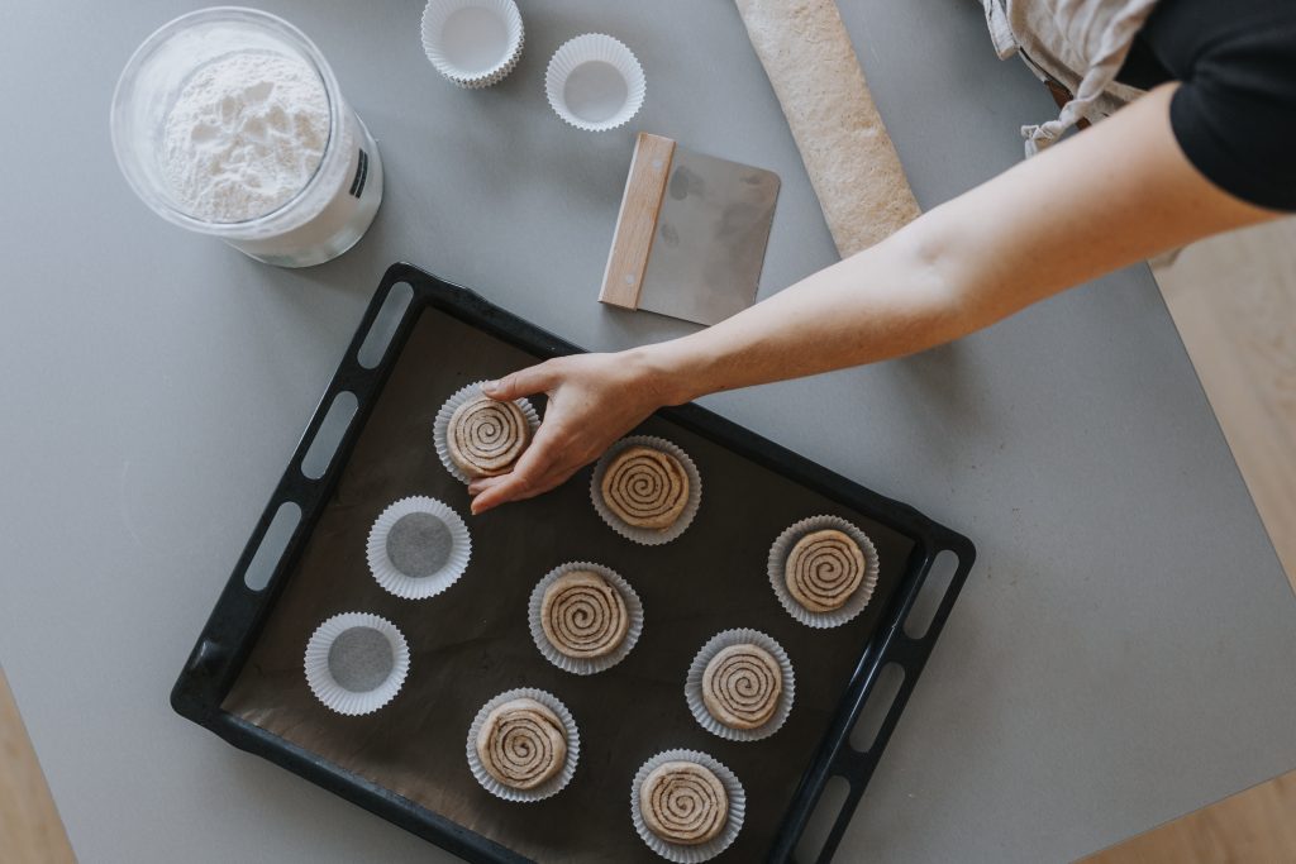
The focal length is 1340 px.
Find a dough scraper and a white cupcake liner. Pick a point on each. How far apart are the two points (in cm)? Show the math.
Dough scraper: at (689, 233), depth: about 94.4 cm
White cupcake liner: at (547, 784), depth: about 89.6 cm
Difference across the image: about 38.8 cm
Depth difference = 94.4 - 89.6 = 4.8 cm
Distance = sqrt(difference across the image^2 + depth difference^2) = sqrt(38.8^2 + 4.8^2) = 39.1 cm
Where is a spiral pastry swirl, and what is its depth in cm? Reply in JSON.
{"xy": [523, 744], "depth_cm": 88.3}
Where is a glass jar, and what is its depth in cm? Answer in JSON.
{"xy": [291, 219], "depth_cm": 82.6}
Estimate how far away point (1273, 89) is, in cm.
65.1
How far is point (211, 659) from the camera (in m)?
0.87
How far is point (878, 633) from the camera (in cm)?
92.5
